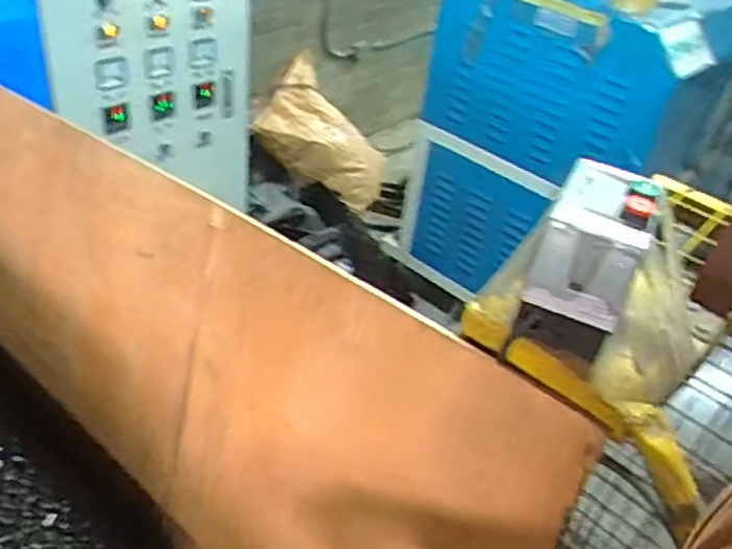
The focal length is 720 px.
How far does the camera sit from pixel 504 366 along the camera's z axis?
0.675 m

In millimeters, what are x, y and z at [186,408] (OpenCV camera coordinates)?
(-251, 188, 1004)

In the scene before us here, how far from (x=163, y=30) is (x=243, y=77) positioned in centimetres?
36.3

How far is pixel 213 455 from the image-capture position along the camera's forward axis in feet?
3.297

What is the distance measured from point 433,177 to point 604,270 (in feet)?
5.627

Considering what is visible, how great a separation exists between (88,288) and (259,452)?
354mm

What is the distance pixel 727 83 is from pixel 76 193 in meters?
1.997

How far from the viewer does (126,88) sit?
1850 millimetres

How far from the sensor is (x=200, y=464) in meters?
1.023

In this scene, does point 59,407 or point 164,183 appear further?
point 59,407

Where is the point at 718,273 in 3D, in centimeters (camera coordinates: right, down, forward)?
(36.9, -0.1, 74.8)

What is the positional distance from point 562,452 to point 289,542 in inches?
17.76

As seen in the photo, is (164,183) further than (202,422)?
No

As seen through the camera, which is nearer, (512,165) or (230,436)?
(230,436)

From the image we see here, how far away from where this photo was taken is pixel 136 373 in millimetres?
1034

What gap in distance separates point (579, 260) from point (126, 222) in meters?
0.605

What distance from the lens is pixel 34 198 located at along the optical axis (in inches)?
42.48

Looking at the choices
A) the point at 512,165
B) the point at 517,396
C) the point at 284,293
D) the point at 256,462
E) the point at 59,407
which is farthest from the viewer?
the point at 512,165

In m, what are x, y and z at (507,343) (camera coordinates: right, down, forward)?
(0.137, 0.066, 0.693)

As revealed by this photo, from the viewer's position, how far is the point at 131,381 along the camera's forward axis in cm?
104.5

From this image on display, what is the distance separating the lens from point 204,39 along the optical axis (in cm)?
197.2

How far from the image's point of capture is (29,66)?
1401mm

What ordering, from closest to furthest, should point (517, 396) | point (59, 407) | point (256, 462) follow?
point (517, 396) → point (256, 462) → point (59, 407)
